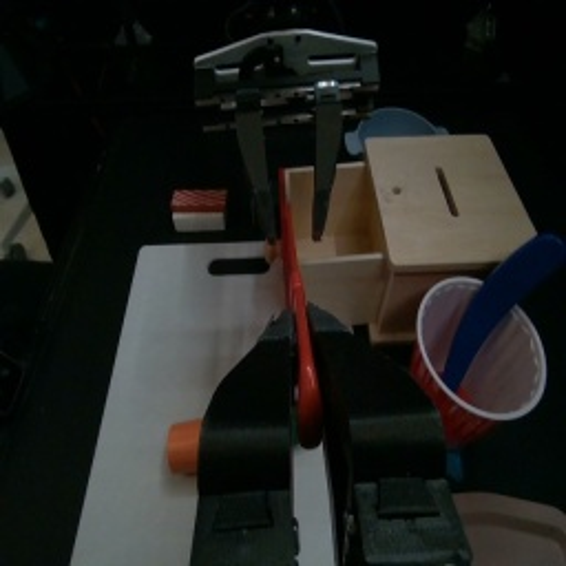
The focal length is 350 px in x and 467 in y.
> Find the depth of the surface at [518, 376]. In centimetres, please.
27.9 centimetres
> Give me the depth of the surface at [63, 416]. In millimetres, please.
341 millimetres
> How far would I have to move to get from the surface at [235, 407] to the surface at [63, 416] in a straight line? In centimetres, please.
34.3 centimetres
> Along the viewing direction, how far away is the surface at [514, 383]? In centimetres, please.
28.2 centimetres
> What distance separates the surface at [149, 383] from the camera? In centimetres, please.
36.0 centimetres
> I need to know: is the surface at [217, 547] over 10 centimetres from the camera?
no
